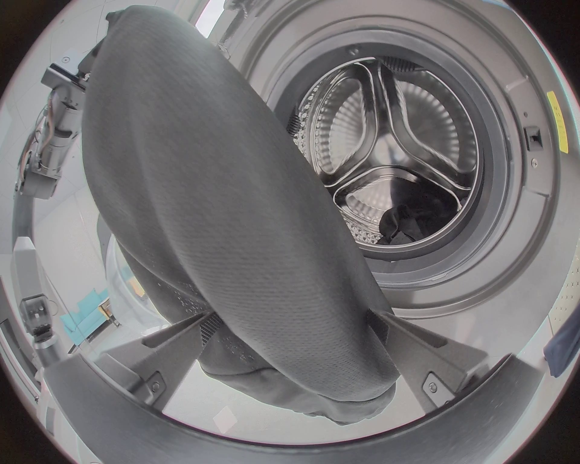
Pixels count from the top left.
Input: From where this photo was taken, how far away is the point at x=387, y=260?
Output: 9.5in
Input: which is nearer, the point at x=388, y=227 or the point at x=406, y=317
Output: the point at x=406, y=317
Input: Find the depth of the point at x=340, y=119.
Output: 15.0in
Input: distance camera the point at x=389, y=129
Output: 11.7in
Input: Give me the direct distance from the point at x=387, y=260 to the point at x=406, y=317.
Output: 4.0in
